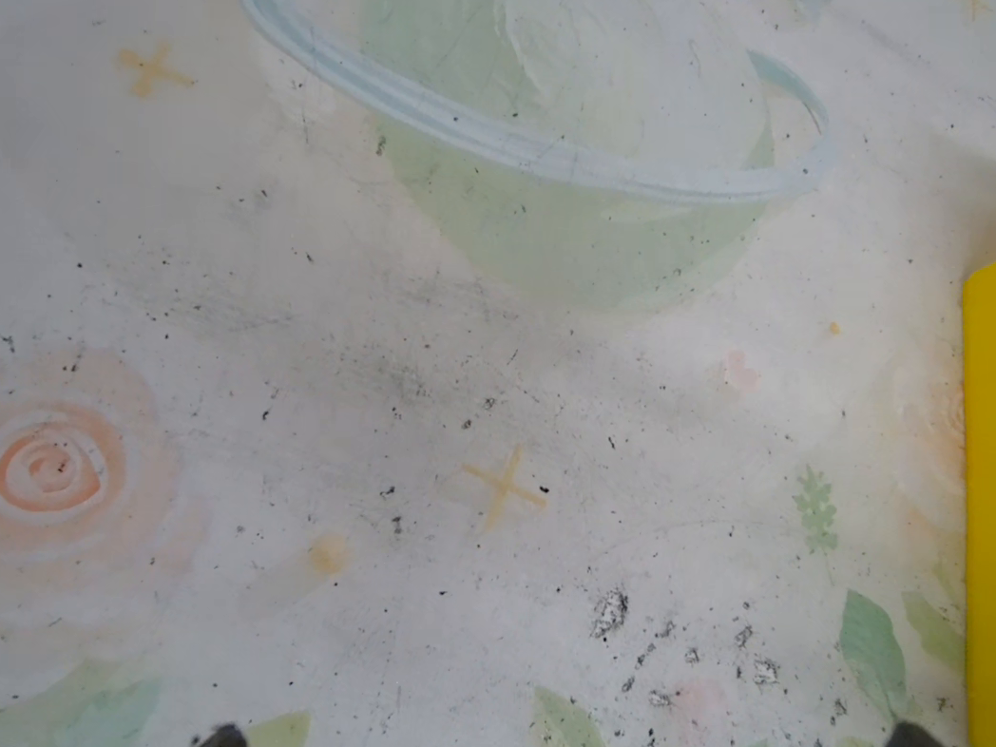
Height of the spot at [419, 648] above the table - 0.0 centimeters
